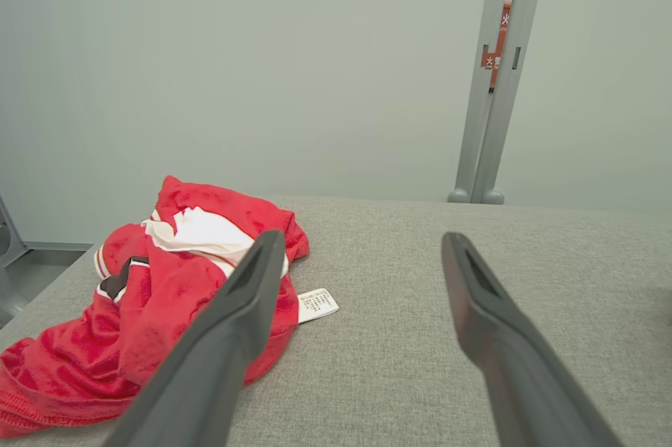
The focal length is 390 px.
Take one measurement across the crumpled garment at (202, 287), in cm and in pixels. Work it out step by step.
Actual size ≈ 20.5 cm
Endpoints: (76, 426), (277, 207)
Size in pixels = sqrt((277 - 76)^2 + (426 - 207)^2) = 297 px
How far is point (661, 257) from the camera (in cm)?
34.8
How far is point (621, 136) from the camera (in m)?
0.688
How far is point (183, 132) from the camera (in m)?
0.725
